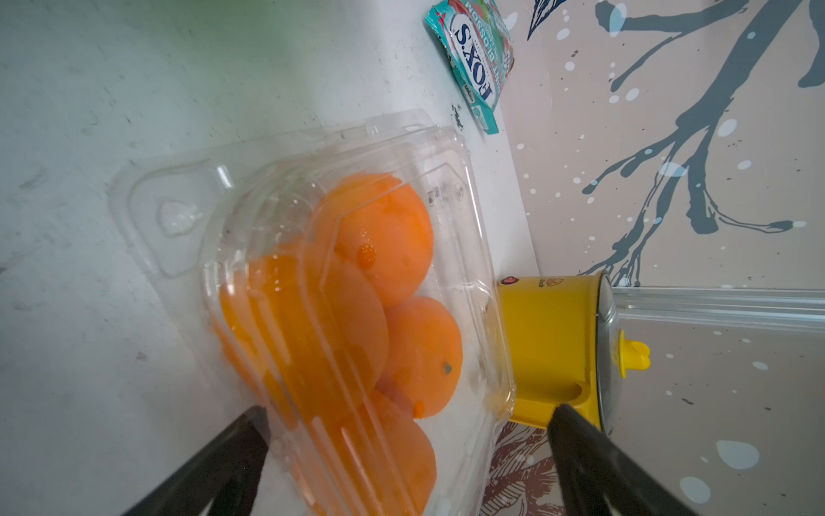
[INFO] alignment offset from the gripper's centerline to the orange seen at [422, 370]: 1 centimeter right, 4 centimeters down
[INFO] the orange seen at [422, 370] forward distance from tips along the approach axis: 6 centimeters
